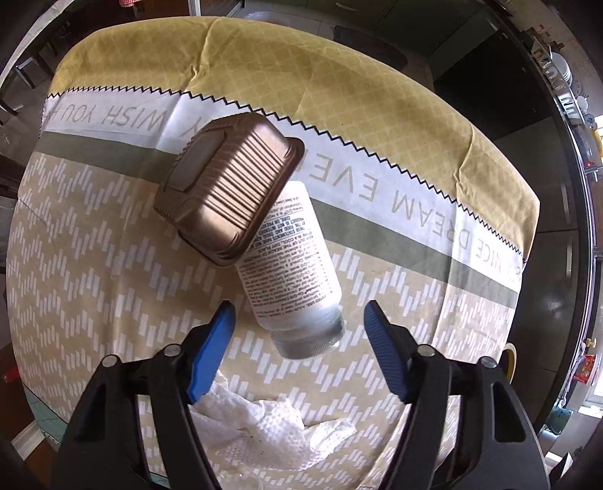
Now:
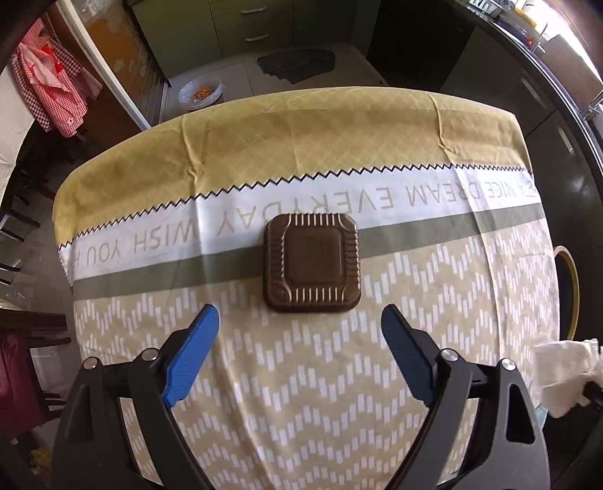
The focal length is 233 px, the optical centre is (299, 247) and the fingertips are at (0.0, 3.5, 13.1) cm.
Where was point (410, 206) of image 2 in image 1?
[391, 211]
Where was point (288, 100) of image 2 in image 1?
[326, 47]
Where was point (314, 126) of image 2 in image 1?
[337, 84]
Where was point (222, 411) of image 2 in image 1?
[99, 319]
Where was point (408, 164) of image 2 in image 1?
[412, 172]
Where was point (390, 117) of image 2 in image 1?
[420, 119]
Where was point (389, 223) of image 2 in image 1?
[358, 214]
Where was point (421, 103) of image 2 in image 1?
[458, 127]
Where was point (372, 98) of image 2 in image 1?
[411, 91]
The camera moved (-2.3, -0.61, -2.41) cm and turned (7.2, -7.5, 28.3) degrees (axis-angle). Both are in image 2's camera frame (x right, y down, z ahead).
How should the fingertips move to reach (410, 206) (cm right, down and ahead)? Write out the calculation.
In image 1: (391, 211)
Lens distortion: small
With the camera's turn undone = (391, 211) rotated by (-7.2, 7.5, -28.3) degrees = (402, 190)
Disparity in y = 190 - 206 = -16 px
Pixels from centre = 190 - 247 = -57 px
Depth = (focal length * move down - pixels from centre * move ahead) / disparity = (233 * (-0.61) - (-57) * (-2.41)) / (-16) = (-142.13 - 137.37) / (-16) = -279.5 / (-16) = 17.5 cm
Right of the camera: about 9.3 cm
Down from the camera: about -3.4 cm
From the fingertips = (right, down, depth) - fingertips = (9.3, -3.4, 17.5) - (0.0, 3.5, 13.1) = (9.3, -6.9, 4.4) cm
Between the fingers? no
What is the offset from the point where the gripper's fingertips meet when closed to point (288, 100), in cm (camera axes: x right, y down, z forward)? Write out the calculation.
In image 1: (326, 47)
Lens distortion: too large to triangulate
Depth: about 17.0 cm
Right of the camera: about -0.9 cm
Down from the camera: about -12.5 cm
From the fingertips = (right, down, depth) - fingertips = (-0.9, -12.5, 17.0) - (0.0, 3.5, 13.1) = (-0.9, -16.0, 3.9) cm
Between the fingers? no
